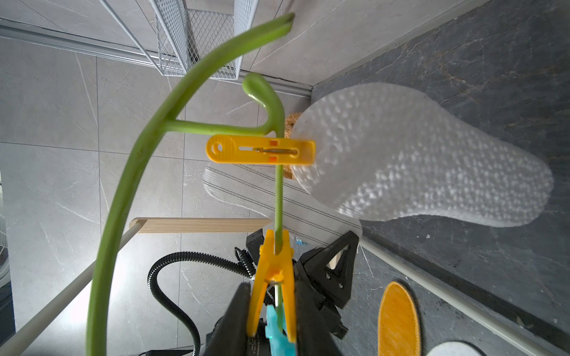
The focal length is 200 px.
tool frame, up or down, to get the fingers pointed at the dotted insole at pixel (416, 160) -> up
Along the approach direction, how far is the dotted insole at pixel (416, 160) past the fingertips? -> approximately 5.7 cm
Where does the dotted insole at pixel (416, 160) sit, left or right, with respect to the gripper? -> right
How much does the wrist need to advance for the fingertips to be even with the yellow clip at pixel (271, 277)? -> approximately 0.6 cm
